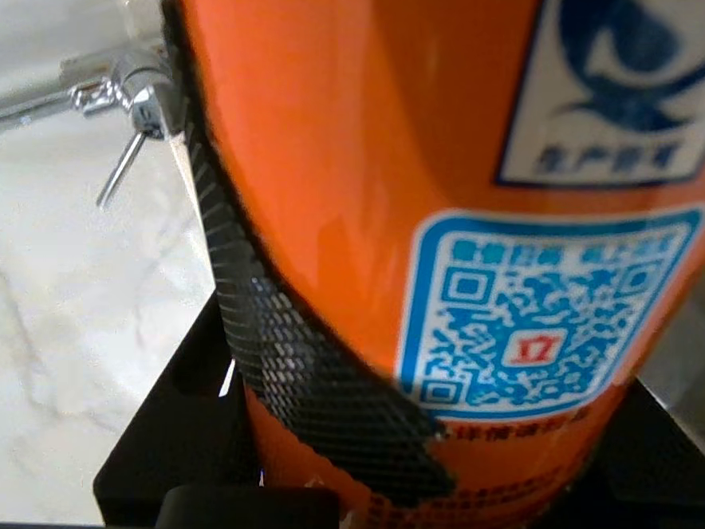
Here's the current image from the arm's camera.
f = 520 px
> How far is pixel (133, 88) from where the picture was taken?
About 378mm.
> Compute the depth of pixel (13, 175) in camera coordinates.
About 467mm.
> Estimate depth: pixel (61, 53).
About 427mm.
> I want to know how far pixel (37, 207) is from the camera.
About 495mm.
> Taking 200mm as the threshold, is pixel (34, 96) beyond it from the camera?
Yes.
> Find the depth of pixel (170, 223).
About 592mm.
> How much is the distance from pixel (170, 223) to pixel (37, 207)?
About 138mm.
> How far away does pixel (194, 275) sit from the point where this was shot?
About 658mm.
